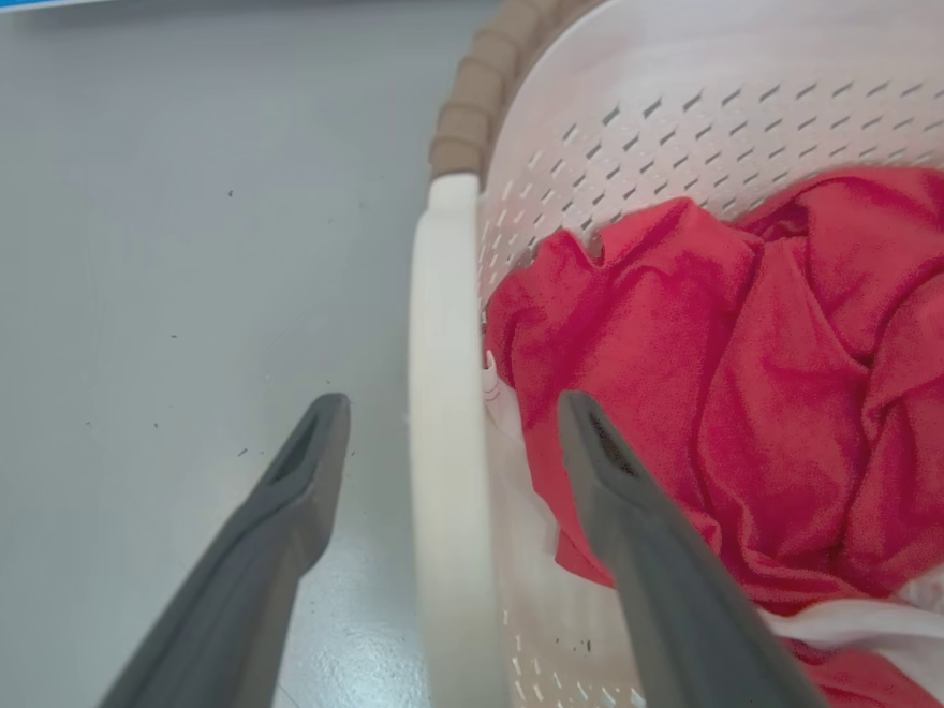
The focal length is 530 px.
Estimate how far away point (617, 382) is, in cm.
20.2
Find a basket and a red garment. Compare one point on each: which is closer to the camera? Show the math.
Basket: pixel (667, 78), depth ≈ 13.7 cm
Red garment: pixel (821, 349), depth ≈ 17.6 cm
Depths: 13.7 < 17.6
Closer to the camera: basket
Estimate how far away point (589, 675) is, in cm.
19.8
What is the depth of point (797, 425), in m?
0.176
